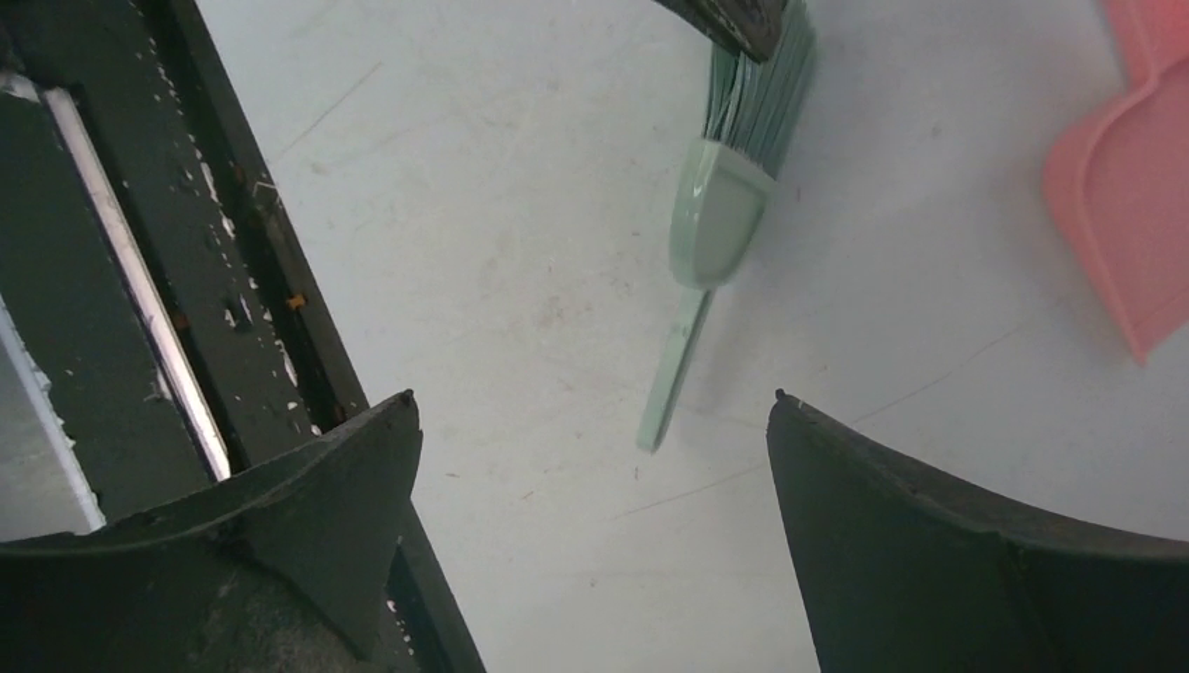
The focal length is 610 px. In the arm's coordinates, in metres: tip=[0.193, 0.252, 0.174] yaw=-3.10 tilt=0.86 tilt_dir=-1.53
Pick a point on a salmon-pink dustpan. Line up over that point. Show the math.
Salmon-pink dustpan: pixel (1136, 182)
Going straight down, the gripper lands at: (594, 358)
Error right in the image ≈ 0.277 m
Error up in the image ≈ 0.089 m
Image right, in the arm's axes = (cos(yaw), sin(yaw)) = (cos(-3.10), sin(-3.10)) = (-0.999, -0.042)
Image up, in the arm's axes = (-sin(yaw), cos(yaw)) = (0.042, -0.999)
Move = error right × image right + error up × image up = 0.277 × (-0.999, -0.042) + 0.089 × (0.042, -0.999) = (-0.273, -0.101) m
Goal = tip + move = (0.193, 0.252) + (-0.273, -0.101) = (-0.080, 0.151) m
Distance to move = √((-0.273)² + (-0.101)²) = 0.291 m
Already lined up (within 0.02 m)? 0.291 ≥ 0.02, so no
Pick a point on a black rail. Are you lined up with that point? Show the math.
Black rail: pixel (211, 323)
Going straight down, the gripper lands at: (594, 358)
Error right in the image ≈ -0.193 m
Error up in the image ≈ 0.019 m
Image right, in the arm's axes = (cos(yaw), sin(yaw)) = (cos(-3.10), sin(-3.10)) = (-0.999, -0.042)
Image up, in the arm's axes = (-sin(yaw), cos(yaw)) = (0.042, -0.999)
Move = error right × image right + error up × image up = -0.193 × (-0.999, -0.042) + 0.019 × (0.042, -0.999) = (0.194, -0.011) m
Goal = tip + move = (0.193, 0.252) + (0.194, -0.011) = (0.387, 0.241) m
Distance to move = √(0.194² + (-0.011)²) = 0.194 m
Lined up (within 0.02 m)? 0.194 ≥ 0.02, so no
